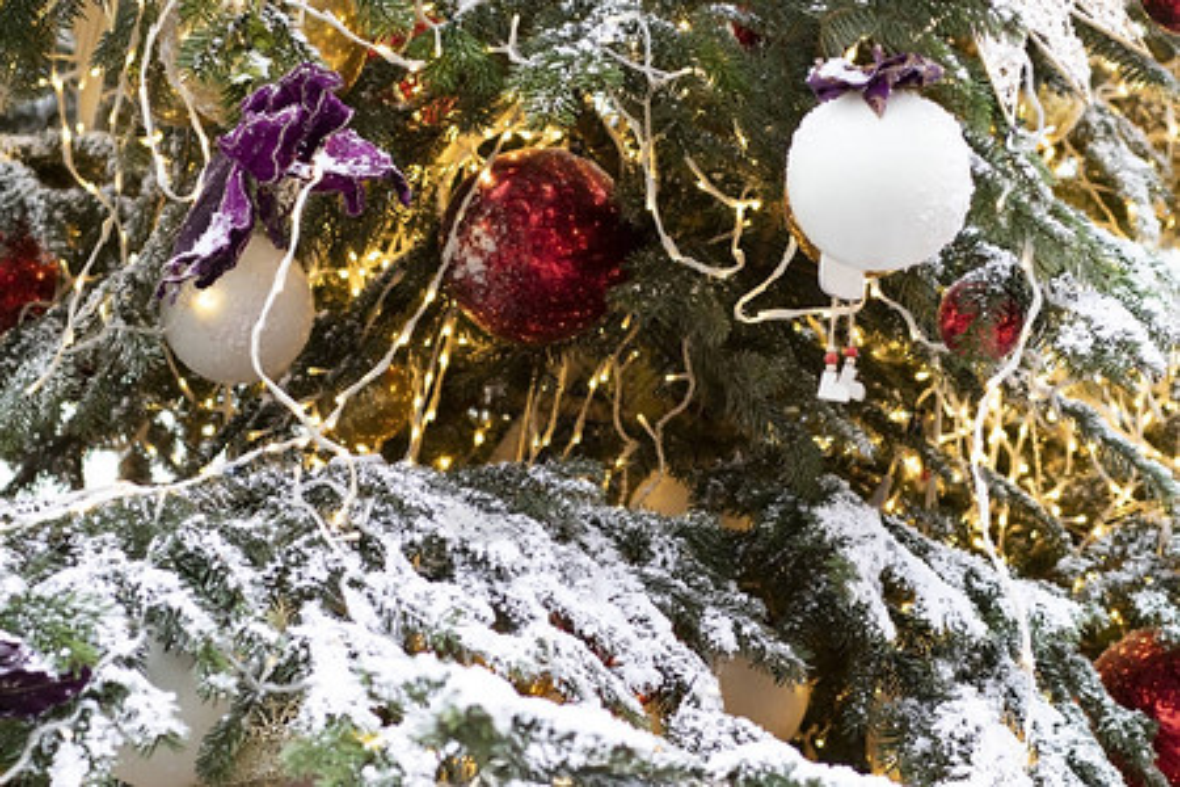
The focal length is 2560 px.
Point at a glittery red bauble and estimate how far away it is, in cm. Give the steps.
Pixel: (536, 245)
Edge pixels: (507, 339), (565, 150)
Size in pixels = sqrt((565 - 507)^2 + (339 - 150)^2) = 198 px
Real size: about 11.6 cm
Distance from the camera = focal length * real size / size in pixels = 2560 * 11.6 / 198 = 150.0 cm
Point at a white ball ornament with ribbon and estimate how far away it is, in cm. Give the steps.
Pixel: (877, 171)
Edge pixels: (861, 297), (885, 61)
Size in pixels = sqrt((885 - 861)^2 + (297 - 61)^2) = 237 px
Real size: about 11.7 cm
Distance from the camera = focal length * real size / size in pixels = 2560 * 11.7 / 237 = 126.4 cm
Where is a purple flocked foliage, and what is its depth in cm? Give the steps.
Pixel: (263, 169)
Edge pixels: (161, 284), (347, 106)
Size in pixels = sqrt((347 - 161)^2 + (284 - 106)^2) = 257 px
Real size: about 13.1 cm
Distance from the camera = focal length * real size / size in pixels = 2560 * 13.1 / 257 = 130.5 cm
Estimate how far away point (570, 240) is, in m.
1.499
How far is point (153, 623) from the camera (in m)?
1.171
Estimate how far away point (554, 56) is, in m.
1.324
